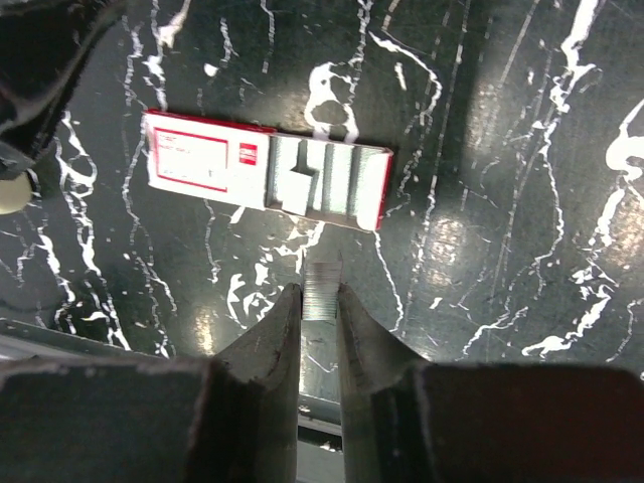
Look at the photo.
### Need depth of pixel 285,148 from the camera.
7.5 inches or so.

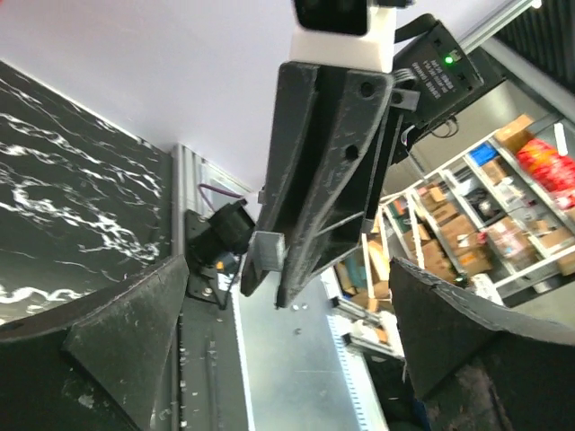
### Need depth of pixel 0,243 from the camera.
16.0 inches or so.

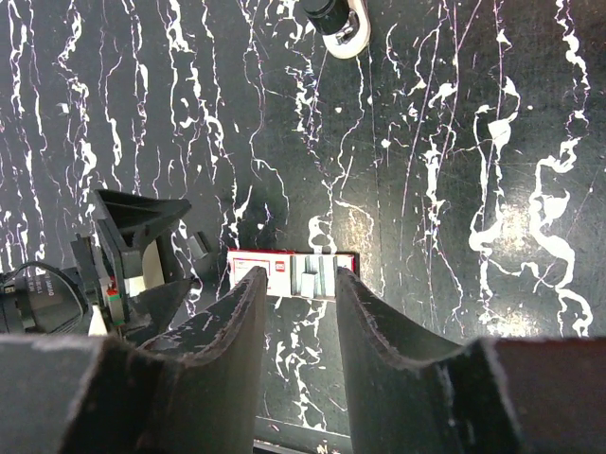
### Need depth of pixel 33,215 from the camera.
20.1 inches or so.

